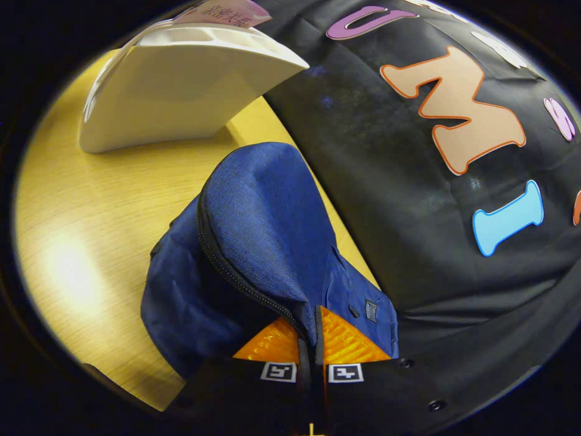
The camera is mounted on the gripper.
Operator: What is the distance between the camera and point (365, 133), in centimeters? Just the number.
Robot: 44.7
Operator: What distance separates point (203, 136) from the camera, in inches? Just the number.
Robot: 10.1
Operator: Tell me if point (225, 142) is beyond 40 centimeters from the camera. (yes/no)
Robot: No.
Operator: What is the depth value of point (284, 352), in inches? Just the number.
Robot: 3.0
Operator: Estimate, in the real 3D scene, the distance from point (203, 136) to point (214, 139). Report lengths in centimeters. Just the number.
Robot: 2.6
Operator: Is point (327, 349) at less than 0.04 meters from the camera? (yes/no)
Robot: No.
